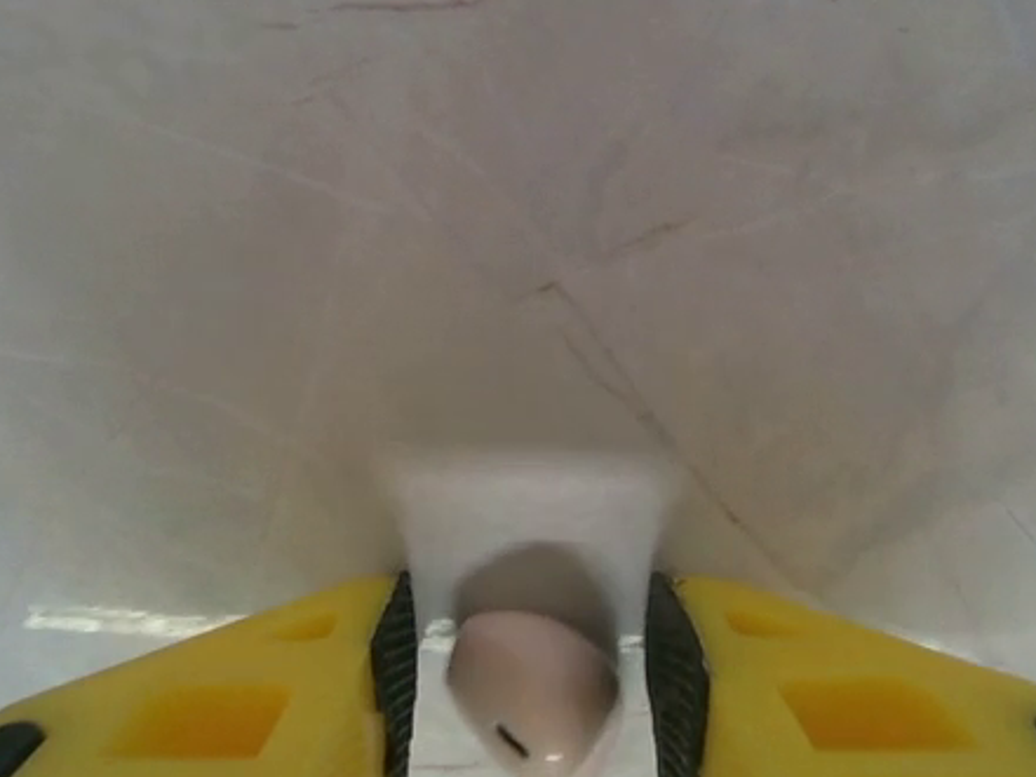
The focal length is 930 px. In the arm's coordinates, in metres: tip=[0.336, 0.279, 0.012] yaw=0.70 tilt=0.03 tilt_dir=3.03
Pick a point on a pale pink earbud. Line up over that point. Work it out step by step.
Pale pink earbud: at (532, 677)
Going straight down, the gripper lands at: (529, 623)
Offset right in the image ≈ 0.000 m
Offset up in the image ≈ -0.001 m
Image right, in the arm's axes = (cos(yaw), sin(yaw)) = (cos(0.70), sin(0.70)) = (0.765, 0.644)
Image up, in the arm's axes = (-sin(yaw), cos(yaw)) = (-0.644, 0.765)
Move = offset right × image right + offset up × image up = 0.000 × (0.765, 0.644) + (-0.001) × (-0.644, 0.765) = (0.001, -0.001) m
Goal = tip + move = (0.336, 0.279) + (0.001, -0.001) = (0.337, 0.278) m
Length of the move = √(0.001² + (-0.001)²) = 0.001 m
Lined up already (within 0.02 m)? 0.001 < 0.02, so yes
